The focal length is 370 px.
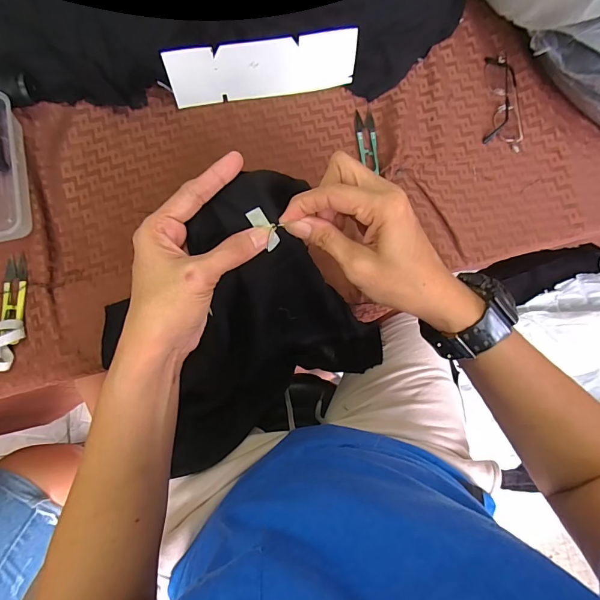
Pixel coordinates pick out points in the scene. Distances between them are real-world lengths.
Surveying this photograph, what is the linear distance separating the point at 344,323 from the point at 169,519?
0.312m

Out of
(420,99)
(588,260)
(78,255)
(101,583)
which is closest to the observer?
(101,583)

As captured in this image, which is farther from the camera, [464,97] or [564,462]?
[464,97]

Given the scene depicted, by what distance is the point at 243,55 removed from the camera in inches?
17.45

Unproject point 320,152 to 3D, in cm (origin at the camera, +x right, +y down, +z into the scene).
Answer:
(2.7, -19.3, 48.7)

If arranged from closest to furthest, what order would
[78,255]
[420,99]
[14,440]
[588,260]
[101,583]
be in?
[101,583], [78,255], [420,99], [588,260], [14,440]

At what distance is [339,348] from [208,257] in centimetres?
38.7

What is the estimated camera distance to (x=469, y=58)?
1.708 feet

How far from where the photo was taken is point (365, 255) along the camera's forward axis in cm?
26.1

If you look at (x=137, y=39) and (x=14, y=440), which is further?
(x=14, y=440)

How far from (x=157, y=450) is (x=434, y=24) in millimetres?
588

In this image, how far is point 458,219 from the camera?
1.566ft

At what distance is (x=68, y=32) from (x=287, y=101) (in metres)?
0.250

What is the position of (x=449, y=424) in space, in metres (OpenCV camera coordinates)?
(0.203, 0.169, 0.507)

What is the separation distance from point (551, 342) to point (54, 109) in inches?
29.94

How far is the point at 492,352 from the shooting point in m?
0.269

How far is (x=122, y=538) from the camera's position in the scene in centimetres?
26.8

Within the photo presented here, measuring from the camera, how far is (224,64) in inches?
17.60

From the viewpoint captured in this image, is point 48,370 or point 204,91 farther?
point 204,91

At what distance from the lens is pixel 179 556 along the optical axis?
42.5cm

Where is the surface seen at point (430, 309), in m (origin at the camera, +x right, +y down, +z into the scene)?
(0.092, 0.007, 0.261)

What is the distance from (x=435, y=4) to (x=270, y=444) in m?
0.595

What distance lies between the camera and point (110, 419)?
25.2 centimetres
